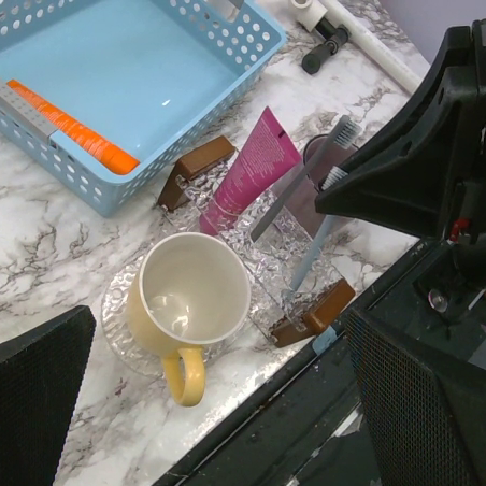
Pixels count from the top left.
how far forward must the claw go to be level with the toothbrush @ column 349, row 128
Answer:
216 mm from the fingertips.
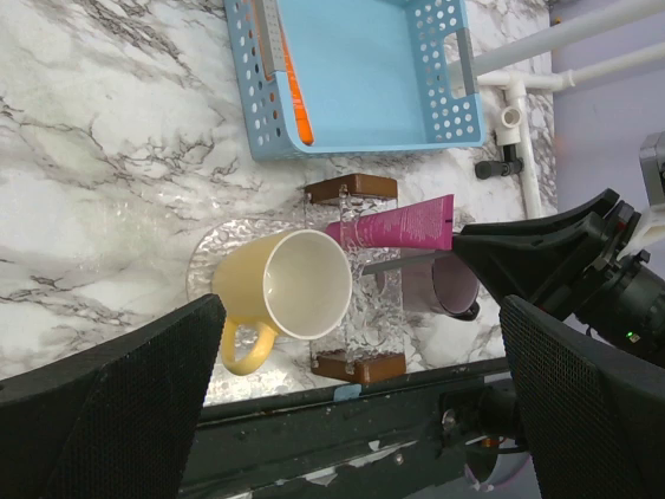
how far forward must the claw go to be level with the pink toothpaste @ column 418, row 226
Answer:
183 mm from the fingertips.
